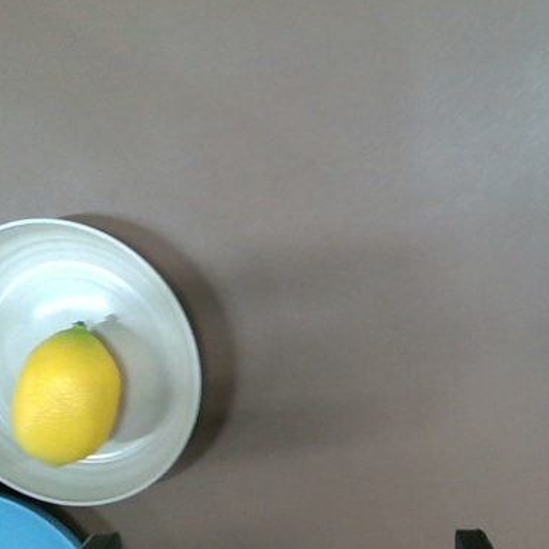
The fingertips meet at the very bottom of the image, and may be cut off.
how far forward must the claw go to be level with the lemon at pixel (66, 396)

17.9 cm.

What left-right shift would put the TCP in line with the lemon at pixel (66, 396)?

Something like 14.5 cm left.

